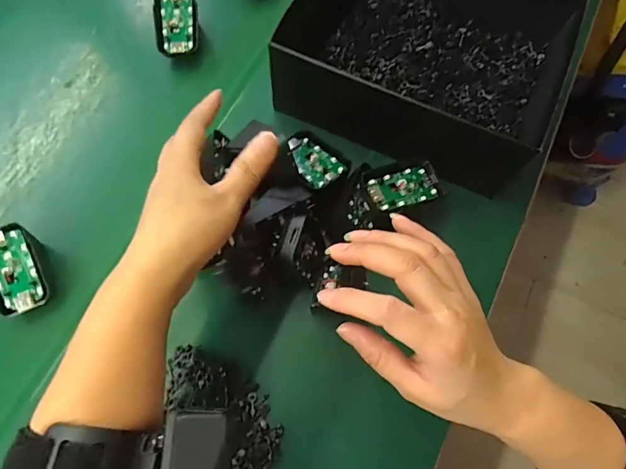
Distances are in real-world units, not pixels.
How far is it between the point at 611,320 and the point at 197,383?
106.5 centimetres

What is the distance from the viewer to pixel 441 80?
429 millimetres

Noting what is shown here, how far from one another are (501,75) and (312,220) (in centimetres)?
25.3

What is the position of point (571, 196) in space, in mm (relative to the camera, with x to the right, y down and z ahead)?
(666, -98, 1108)

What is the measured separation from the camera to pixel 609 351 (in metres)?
1.010

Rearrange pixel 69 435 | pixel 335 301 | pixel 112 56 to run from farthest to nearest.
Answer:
pixel 112 56, pixel 335 301, pixel 69 435

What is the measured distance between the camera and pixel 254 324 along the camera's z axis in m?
0.359

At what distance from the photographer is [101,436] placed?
0.191 metres

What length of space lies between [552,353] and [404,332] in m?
0.958

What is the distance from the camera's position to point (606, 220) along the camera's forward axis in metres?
1.123

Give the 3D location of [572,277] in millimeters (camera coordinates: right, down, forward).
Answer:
(646, 107, 1070)

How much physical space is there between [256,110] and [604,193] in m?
1.119

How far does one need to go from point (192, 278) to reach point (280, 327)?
13.6 centimetres

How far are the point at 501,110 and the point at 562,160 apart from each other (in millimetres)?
723

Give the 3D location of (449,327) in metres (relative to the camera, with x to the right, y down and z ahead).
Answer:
(0.078, 0.054, 0.247)

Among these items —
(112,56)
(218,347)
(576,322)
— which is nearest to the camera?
(218,347)

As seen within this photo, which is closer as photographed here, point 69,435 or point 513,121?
point 69,435

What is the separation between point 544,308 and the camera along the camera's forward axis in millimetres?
1044

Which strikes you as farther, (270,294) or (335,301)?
(270,294)

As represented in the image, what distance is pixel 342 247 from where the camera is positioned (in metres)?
0.277

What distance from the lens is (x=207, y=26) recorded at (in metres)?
0.472

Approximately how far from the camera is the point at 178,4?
1.420 ft

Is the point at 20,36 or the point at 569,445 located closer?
the point at 569,445
